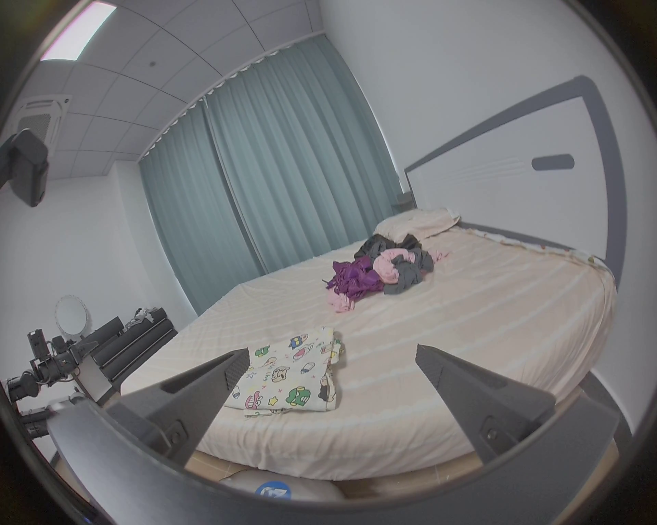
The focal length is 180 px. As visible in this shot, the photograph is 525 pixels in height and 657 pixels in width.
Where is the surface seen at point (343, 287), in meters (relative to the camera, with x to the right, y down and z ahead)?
(0.056, 0.086, 0.631)

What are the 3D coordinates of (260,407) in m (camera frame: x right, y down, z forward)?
(-0.140, 0.300, 0.292)

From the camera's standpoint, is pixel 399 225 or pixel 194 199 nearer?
pixel 399 225

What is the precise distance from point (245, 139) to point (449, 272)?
2239mm

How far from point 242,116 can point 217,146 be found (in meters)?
0.464

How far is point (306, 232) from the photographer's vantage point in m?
1.872

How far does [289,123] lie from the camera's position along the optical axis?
1.553 metres

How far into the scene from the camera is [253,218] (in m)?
1.882

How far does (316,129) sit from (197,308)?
2923mm

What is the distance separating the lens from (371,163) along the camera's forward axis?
65.21 inches

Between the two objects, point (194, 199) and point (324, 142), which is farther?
point (194, 199)

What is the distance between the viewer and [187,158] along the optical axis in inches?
67.79

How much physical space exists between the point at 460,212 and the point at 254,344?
117.4cm

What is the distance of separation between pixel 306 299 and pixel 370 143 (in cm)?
169.8

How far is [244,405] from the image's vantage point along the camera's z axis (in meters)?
0.304

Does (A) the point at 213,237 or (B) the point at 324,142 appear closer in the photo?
(B) the point at 324,142

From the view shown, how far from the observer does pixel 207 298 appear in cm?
225.6

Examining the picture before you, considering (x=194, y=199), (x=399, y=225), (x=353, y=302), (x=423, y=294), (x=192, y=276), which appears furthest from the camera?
(x=192, y=276)

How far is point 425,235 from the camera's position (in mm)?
902

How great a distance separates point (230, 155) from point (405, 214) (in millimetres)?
1982

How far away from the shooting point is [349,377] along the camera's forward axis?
328 millimetres

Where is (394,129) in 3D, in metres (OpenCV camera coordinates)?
(0.565, -1.135, 1.230)

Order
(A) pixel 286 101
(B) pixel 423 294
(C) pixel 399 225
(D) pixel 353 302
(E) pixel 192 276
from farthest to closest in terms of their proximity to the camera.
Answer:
1. (E) pixel 192 276
2. (A) pixel 286 101
3. (C) pixel 399 225
4. (D) pixel 353 302
5. (B) pixel 423 294
